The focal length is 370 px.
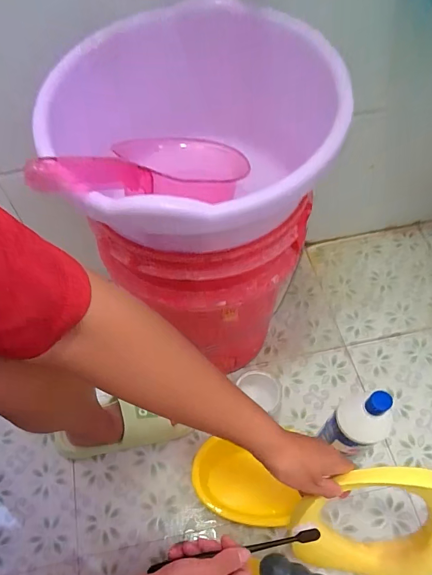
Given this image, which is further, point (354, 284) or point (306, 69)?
point (354, 284)

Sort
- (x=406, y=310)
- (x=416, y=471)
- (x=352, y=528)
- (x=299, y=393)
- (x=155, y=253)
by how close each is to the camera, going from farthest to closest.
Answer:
1. (x=406, y=310)
2. (x=299, y=393)
3. (x=352, y=528)
4. (x=155, y=253)
5. (x=416, y=471)

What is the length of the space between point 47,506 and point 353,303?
0.77m

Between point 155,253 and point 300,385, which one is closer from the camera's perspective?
point 155,253

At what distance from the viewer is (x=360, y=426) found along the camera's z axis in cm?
48.6

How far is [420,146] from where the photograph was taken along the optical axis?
0.88 meters

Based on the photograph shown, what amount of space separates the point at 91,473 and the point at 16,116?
0.75 meters

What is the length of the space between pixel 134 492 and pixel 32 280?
551mm

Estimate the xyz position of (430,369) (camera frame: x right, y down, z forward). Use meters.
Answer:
(0.453, 0.183, 0.762)

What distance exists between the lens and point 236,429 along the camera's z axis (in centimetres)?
31.4

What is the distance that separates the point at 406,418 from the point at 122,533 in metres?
0.59

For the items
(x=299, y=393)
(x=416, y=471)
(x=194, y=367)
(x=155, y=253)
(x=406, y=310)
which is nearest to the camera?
(x=194, y=367)

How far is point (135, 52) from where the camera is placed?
1.831ft

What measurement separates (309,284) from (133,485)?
0.60 m

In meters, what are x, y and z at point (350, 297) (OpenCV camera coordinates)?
(0.312, 0.039, 0.884)

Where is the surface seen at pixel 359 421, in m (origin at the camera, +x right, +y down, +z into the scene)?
(0.203, 0.194, 0.489)

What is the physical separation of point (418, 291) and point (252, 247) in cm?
61.2

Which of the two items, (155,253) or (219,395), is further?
(155,253)

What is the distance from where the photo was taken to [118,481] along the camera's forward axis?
62.7 cm

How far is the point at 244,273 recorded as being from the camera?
1.601 feet

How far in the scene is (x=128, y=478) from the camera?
2.068 ft

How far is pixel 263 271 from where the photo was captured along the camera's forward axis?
19.95 inches

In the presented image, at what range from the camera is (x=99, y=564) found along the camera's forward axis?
1.746 ft
